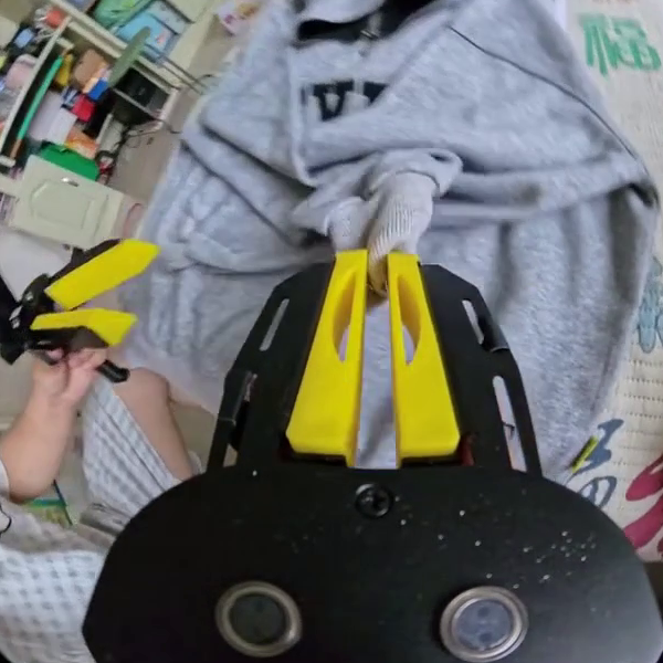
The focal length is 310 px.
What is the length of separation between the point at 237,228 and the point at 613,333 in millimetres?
365

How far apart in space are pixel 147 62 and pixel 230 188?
197.7cm

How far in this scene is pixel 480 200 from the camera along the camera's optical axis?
202mm

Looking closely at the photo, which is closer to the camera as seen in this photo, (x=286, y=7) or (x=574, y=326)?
(x=574, y=326)

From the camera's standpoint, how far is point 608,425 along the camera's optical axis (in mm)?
168

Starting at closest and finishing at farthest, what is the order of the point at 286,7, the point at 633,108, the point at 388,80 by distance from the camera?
the point at 633,108, the point at 388,80, the point at 286,7

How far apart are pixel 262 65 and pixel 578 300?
0.503 metres

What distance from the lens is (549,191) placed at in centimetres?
16.9

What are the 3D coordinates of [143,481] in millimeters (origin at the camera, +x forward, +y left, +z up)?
(430, 301, -249)

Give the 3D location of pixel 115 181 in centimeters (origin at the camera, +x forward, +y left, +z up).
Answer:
(181.5, 164.4, 97.9)

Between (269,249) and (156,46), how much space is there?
90.06 inches

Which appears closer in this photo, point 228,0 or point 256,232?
point 256,232

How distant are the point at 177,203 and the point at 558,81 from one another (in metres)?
0.475

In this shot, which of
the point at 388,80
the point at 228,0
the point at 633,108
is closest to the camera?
the point at 633,108

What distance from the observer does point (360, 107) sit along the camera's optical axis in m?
0.249

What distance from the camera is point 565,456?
6.94 inches

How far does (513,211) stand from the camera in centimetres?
18.9

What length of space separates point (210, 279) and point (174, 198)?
0.153 m

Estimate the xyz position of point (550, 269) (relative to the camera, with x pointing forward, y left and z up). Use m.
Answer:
(0.188, -0.162, 0.040)

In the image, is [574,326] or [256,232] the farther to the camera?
[256,232]

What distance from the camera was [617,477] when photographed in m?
0.162

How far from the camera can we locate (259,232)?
30.8 centimetres

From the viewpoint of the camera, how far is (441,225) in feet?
0.723
